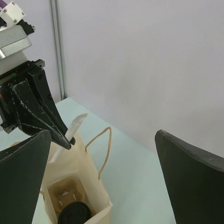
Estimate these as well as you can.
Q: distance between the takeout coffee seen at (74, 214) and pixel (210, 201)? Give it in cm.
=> Approximately 45.7 cm.
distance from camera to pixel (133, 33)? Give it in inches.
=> Approximately 23.1 in.
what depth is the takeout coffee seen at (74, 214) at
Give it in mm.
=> Approximately 456 mm.
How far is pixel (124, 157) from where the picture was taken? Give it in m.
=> Approximately 0.748 m.
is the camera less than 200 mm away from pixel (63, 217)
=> No.
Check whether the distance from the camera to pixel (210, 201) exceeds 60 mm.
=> Yes.
